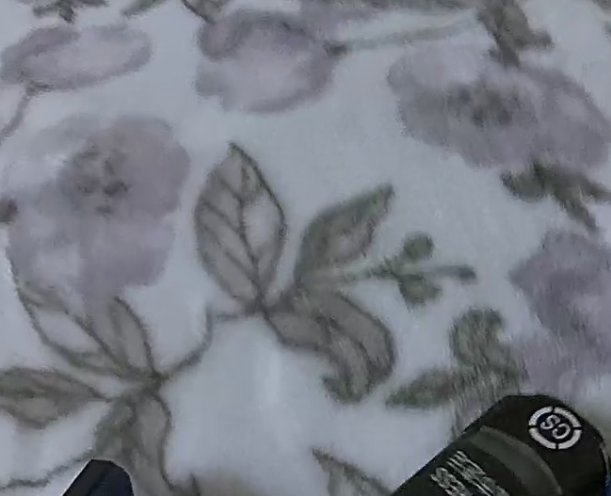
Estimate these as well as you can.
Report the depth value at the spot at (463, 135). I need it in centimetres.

17.3

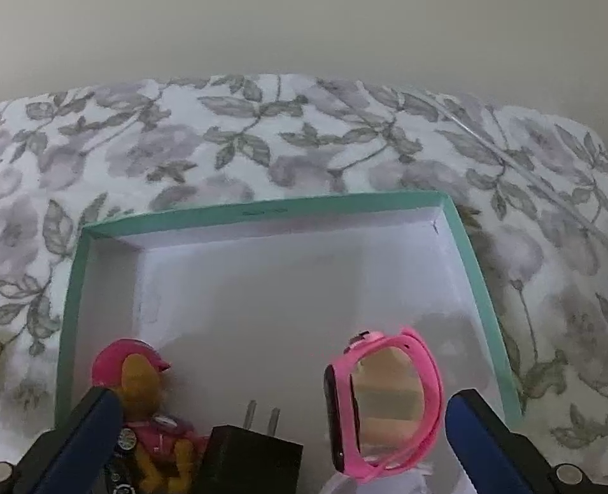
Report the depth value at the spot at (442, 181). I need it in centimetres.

28.0

